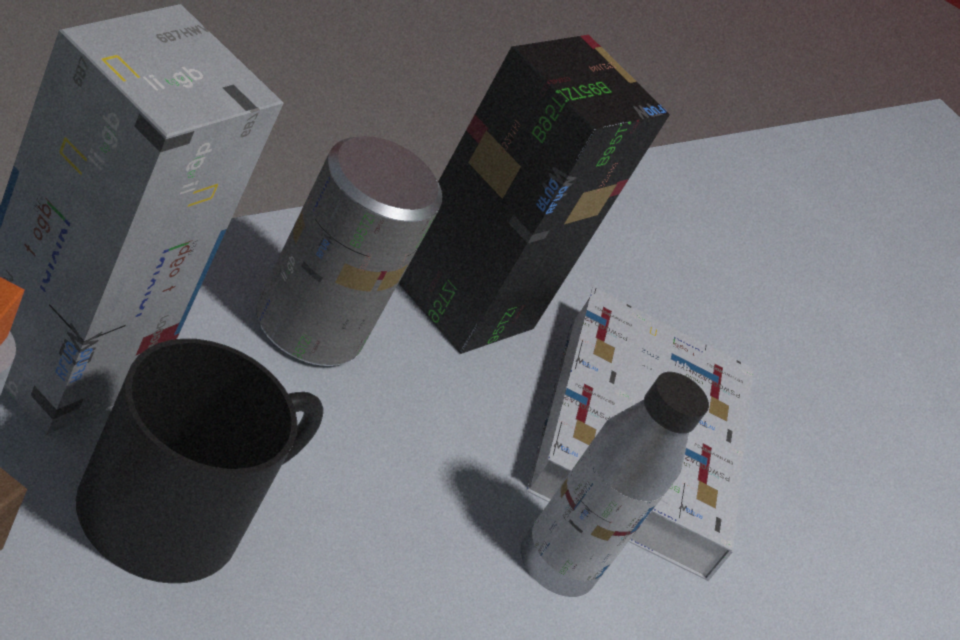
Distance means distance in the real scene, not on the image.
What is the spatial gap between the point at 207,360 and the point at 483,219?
8.89 inches

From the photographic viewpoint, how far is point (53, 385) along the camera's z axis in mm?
814

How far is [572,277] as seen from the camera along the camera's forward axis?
3.674 ft

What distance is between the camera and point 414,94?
102.01 inches

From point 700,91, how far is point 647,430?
2236 millimetres

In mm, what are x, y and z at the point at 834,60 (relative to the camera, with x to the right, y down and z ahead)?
(706, -517, 3344)

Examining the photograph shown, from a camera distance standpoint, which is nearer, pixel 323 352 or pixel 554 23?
pixel 323 352

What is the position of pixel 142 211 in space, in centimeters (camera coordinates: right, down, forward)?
(-14.9, -4.8, 74.2)

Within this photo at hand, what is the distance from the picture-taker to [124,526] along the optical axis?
77.7cm

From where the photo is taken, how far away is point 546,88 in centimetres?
92.1

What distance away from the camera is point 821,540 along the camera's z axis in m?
1.035

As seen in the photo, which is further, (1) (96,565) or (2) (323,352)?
(2) (323,352)

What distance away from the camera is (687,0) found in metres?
3.249

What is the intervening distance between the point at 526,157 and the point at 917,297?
480 millimetres

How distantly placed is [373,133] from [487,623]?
5.463 feet

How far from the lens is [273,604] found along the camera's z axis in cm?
81.6
